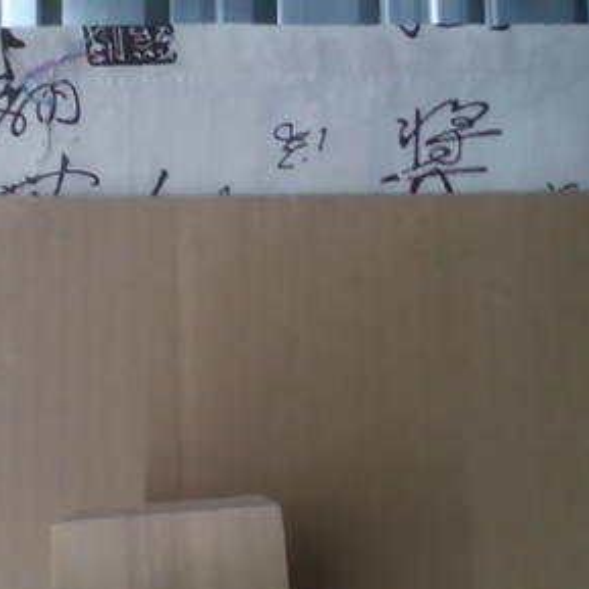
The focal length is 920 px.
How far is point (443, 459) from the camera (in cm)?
31.3
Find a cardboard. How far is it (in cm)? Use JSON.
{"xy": [508, 378], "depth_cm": 31.7}
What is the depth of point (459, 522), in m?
0.311
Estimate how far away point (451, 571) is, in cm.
30.8
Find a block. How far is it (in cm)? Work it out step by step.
Position in the image: (170, 567)
Edge pixels: (53, 585), (286, 566)
Apparent span = √((286 − 53)² + (585 − 566)²) = 234 px
Real span ≈ 4.8 cm
Distance from the camera = focal length × real span ÷ apparent span = 920 × 4.8 ÷ 234 = 18.9 cm
